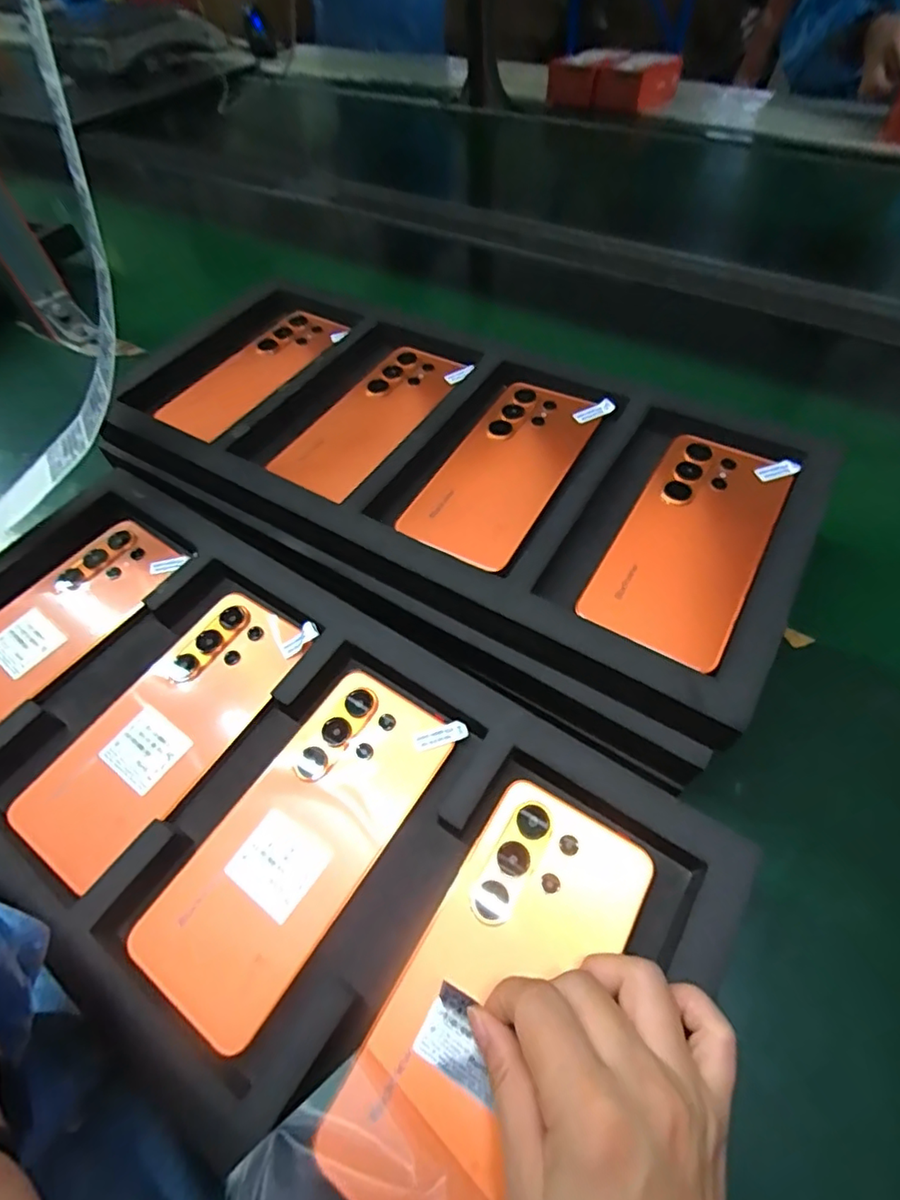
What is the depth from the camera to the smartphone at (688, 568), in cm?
32.7
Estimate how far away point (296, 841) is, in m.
0.276
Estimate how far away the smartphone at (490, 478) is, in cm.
37.1
